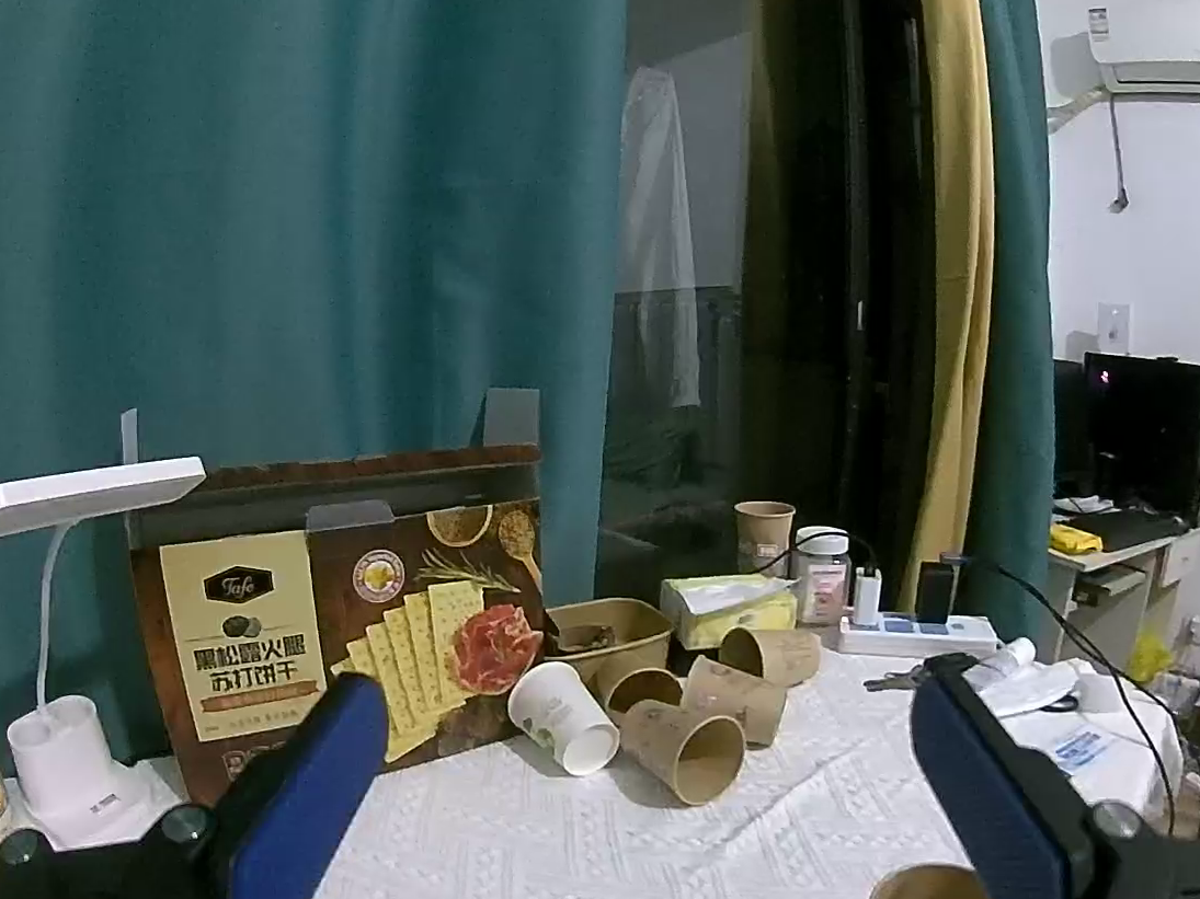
[INFO] nearer the camera, the white cup at (553,707) or the brown paper cup at (785,658): The white cup.
[INFO] Euclidean distance the brown paper cup at (785,658) to the white cup at (553,707): 24 cm.
[INFO] the white cup at (553,707) maximum length: 10 cm.
